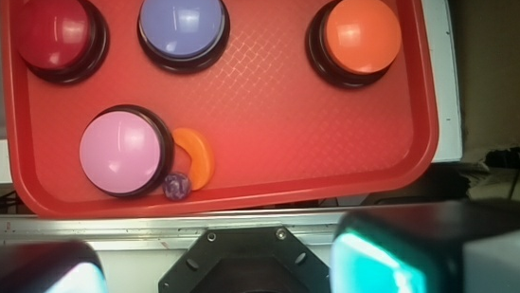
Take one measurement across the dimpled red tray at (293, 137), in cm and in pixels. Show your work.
Actual size ≈ 41.6 cm
Opposite edges: (4, 71), (427, 50)
Size in the image = √((427 - 4)² + (71 - 50)²) = 424 px
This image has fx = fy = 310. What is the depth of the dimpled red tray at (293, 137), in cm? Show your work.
Depth = focal length × actual size / size in the image = 310 × 41.6 / 424 = 30.4 cm
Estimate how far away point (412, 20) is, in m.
0.30
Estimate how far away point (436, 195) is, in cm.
33.0
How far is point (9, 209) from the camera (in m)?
0.31
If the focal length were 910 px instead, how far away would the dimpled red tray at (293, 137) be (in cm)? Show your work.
Depth = focal length × actual size / size in the image = 910 × 41.6 / 424 = 89.3 cm
